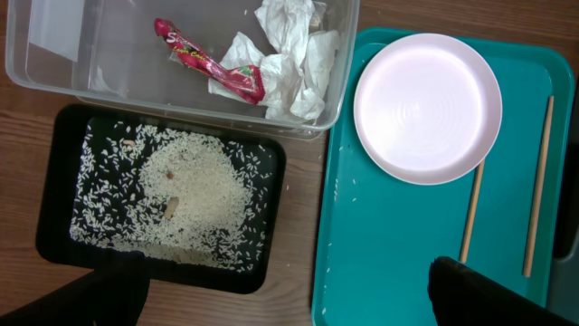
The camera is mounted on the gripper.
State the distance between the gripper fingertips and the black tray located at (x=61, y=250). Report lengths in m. About 0.408 metres from the black tray located at (x=61, y=250).
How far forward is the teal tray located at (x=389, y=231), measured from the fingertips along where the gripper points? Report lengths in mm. 237 millimetres.
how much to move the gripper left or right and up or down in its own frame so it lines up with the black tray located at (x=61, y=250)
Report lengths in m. The in-plane displacement from the gripper axis to the black tray located at (x=61, y=250) amounts to 0.292 metres left and 0.190 metres down.
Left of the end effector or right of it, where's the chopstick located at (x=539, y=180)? That's right.
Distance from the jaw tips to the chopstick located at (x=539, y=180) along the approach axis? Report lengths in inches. That'd be 10.5 inches.
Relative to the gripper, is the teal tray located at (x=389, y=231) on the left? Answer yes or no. No
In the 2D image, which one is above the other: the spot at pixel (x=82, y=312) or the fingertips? In the 2D image, the fingertips are above the spot at pixel (x=82, y=312).
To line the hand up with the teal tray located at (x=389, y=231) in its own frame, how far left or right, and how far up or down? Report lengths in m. To line the gripper up with the teal tray located at (x=389, y=231) in its own frame, it should move 0.130 metres right and 0.177 metres down.
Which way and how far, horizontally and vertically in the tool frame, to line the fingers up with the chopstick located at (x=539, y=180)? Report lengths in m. To center the chopstick located at (x=539, y=180) on the tool axis, the gripper moves 0.331 metres right and 0.118 metres down.
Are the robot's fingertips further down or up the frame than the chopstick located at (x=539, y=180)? In the frame, the robot's fingertips appear further down.
